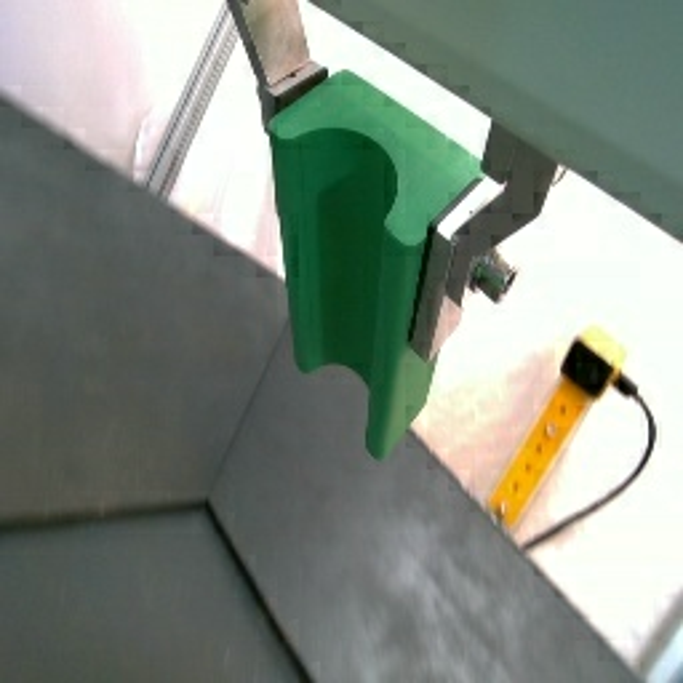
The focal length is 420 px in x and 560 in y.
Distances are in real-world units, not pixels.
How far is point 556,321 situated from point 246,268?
14.11 inches

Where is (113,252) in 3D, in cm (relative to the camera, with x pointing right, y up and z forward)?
(-17.5, 5.5, 33.1)

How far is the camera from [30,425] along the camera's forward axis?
0.881 feet

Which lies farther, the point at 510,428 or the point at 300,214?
the point at 510,428

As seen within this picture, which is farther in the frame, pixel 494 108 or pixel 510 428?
pixel 510 428

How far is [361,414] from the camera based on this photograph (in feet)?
1.503

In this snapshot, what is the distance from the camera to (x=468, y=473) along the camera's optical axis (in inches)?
20.12

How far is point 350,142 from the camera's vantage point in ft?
0.447

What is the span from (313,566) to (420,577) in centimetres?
9.4

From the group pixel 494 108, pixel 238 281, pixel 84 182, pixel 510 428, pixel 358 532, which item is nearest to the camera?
pixel 494 108

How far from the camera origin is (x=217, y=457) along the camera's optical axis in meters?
0.410

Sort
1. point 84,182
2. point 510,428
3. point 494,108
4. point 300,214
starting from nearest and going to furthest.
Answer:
point 494,108
point 300,214
point 84,182
point 510,428

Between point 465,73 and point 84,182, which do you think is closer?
point 465,73

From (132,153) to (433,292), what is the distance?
35.26 inches

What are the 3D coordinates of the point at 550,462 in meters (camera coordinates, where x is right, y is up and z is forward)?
(0.229, -0.094, 0.437)

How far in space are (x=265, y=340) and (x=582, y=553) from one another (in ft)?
1.285

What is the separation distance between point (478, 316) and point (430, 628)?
281 millimetres

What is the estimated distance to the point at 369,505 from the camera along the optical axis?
15.81 inches

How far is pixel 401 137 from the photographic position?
0.134 m

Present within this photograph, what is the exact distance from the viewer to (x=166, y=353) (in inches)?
14.43

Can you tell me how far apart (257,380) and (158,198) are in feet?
0.580

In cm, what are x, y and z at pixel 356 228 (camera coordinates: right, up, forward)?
(0.8, 3.2, 15.4)

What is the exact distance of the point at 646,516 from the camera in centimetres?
42.4
